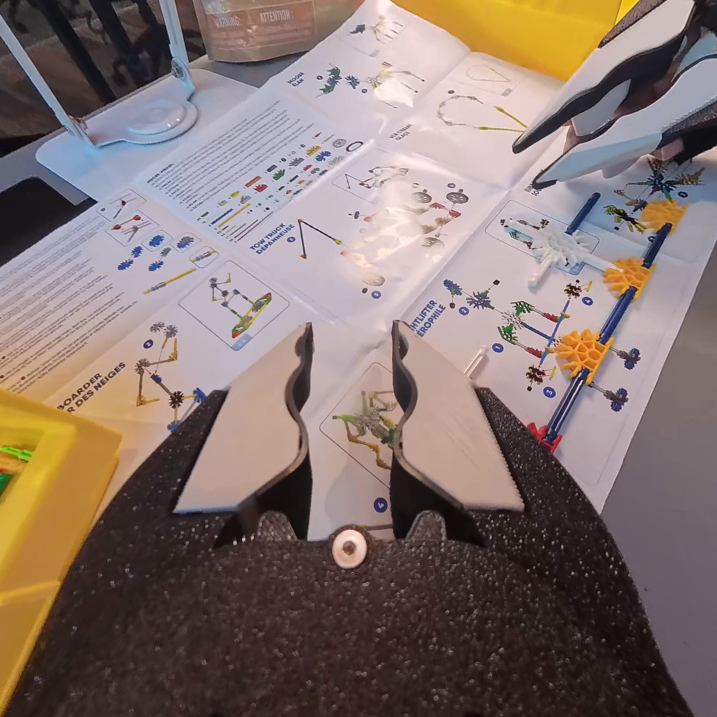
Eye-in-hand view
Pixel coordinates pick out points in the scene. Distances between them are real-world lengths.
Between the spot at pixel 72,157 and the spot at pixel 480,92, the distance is 17.0 inches.
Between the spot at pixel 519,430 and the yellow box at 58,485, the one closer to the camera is the spot at pixel 519,430.
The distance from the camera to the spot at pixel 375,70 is 13.4 inches.
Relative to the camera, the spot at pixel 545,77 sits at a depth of 12.7 inches.
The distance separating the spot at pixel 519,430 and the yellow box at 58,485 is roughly 6.9 inches.
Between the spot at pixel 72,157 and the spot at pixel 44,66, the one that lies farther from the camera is the spot at pixel 44,66.
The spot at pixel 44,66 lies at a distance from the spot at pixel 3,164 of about 122.1 inches.
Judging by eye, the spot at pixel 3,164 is 12.5 inches from the camera.
